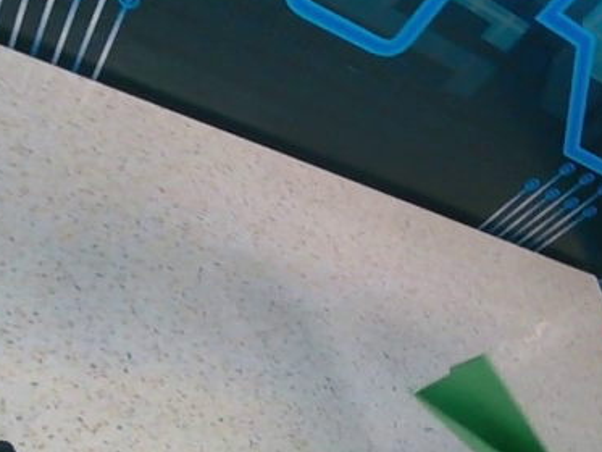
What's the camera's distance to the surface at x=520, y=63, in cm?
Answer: Approximately 62.5 centimeters
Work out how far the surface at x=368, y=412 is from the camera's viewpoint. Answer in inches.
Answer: Approximately 20.7 inches
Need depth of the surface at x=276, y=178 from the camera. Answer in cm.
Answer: Approximately 64.6 centimeters
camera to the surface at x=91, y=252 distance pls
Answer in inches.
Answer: Approximately 18.7 inches
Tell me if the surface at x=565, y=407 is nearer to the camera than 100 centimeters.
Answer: Yes
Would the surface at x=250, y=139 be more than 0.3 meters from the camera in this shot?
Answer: Yes
